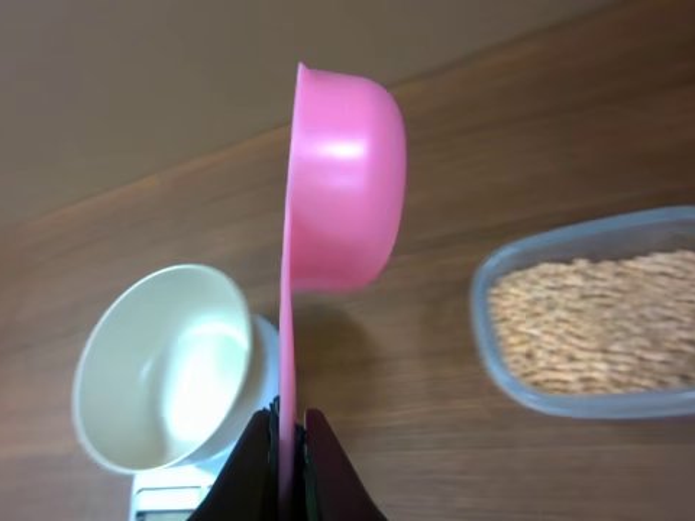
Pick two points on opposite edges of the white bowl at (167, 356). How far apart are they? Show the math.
Real size: about 16.6 cm
Edge pixels: (126, 472), (199, 266)
Size in pixels = sqrt((199 - 126)^2 + (472 - 266)^2) = 219 px
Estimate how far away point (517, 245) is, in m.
0.32
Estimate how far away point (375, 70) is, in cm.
53.8
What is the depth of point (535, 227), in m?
0.40
